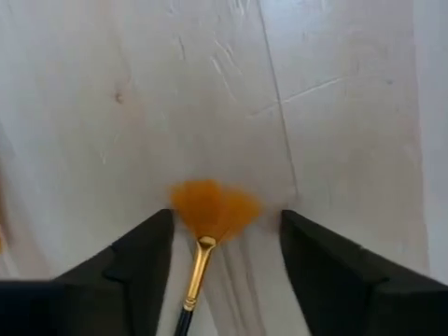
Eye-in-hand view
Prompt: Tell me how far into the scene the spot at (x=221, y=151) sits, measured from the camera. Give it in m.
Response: ~0.099 m

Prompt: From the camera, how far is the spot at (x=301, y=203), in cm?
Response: ~10.7 cm

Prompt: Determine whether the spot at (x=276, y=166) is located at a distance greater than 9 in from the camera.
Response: nope

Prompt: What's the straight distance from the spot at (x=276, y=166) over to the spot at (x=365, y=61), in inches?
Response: ~1.6 in

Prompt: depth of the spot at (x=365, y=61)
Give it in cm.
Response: ~9.5 cm

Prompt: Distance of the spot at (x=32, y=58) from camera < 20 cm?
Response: yep

